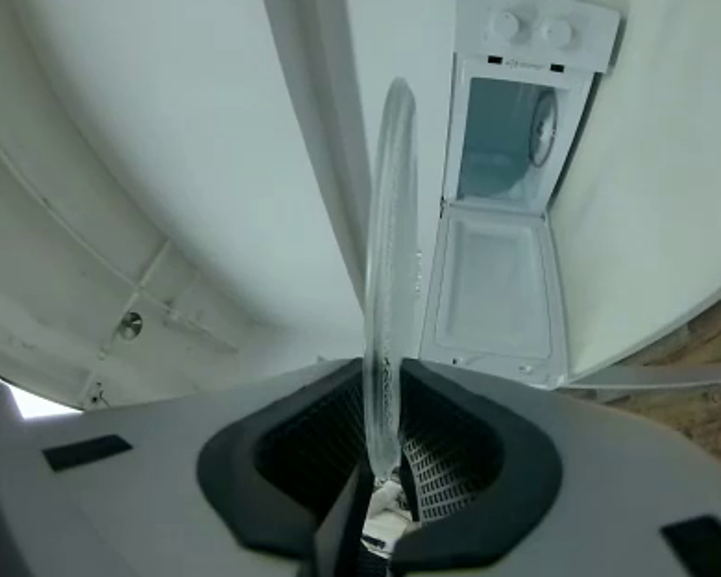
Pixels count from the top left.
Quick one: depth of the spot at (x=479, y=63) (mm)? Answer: 324 mm
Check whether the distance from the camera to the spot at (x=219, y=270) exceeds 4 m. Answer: no
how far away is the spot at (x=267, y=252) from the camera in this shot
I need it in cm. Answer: 168.0 cm
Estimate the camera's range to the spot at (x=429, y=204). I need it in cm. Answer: 113.0 cm
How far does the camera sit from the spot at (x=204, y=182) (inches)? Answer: 48.3 in
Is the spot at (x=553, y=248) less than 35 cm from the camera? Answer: no
